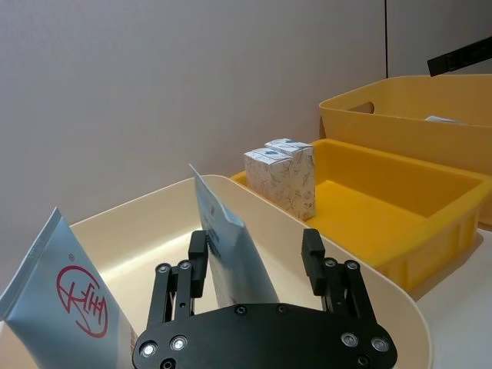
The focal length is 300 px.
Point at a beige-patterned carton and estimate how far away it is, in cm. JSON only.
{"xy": [301, 196], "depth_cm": 38.0}
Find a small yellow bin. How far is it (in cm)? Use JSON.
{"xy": [402, 213], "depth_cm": 37.7}
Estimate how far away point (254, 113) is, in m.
0.44
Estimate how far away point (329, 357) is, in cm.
10.2
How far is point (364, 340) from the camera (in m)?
0.11
